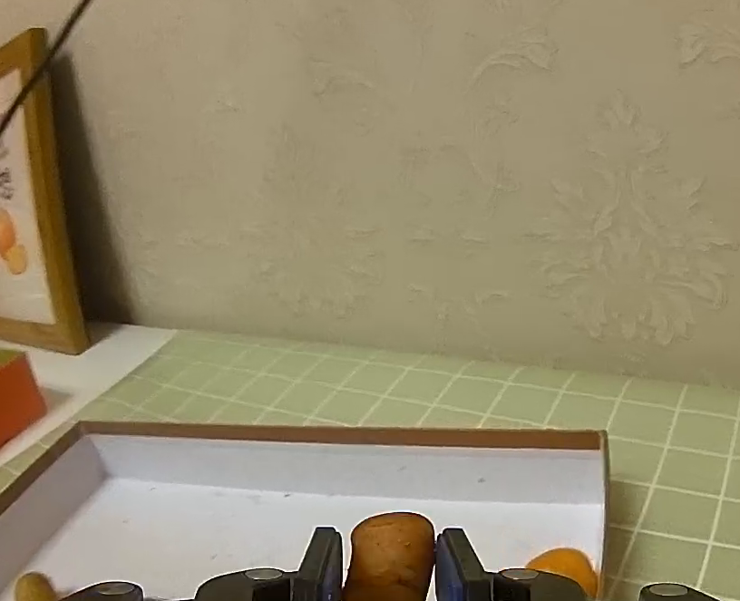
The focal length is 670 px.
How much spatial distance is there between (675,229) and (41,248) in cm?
59.8

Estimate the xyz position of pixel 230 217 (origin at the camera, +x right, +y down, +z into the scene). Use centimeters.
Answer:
(-12.3, -7.5, 59.4)

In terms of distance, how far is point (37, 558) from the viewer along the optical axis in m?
0.356

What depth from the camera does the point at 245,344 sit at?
0.577m

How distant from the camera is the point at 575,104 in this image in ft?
1.320

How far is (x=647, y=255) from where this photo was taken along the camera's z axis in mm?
413

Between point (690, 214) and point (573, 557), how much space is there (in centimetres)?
24.0

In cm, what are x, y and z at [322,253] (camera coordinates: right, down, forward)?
(-3.9, -3.9, 55.7)

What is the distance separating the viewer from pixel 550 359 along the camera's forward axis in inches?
18.94

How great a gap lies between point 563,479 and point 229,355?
0.329 m

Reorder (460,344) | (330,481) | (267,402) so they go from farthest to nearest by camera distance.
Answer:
(460,344) > (267,402) > (330,481)

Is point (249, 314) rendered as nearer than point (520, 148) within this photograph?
No

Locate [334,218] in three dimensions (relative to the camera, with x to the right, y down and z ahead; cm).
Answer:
(-2.8, -6.5, 53.6)

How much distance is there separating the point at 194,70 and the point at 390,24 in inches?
7.73

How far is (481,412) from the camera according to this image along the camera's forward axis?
414mm

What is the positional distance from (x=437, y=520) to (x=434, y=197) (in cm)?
23.9

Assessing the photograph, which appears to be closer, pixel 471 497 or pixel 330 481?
pixel 471 497

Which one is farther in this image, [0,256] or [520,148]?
[0,256]

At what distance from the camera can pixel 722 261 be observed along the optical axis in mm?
386

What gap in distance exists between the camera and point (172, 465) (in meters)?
0.401

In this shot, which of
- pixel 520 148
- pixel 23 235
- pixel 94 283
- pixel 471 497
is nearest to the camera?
pixel 471 497

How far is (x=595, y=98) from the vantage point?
393 millimetres

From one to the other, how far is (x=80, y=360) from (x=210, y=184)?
0.229 meters
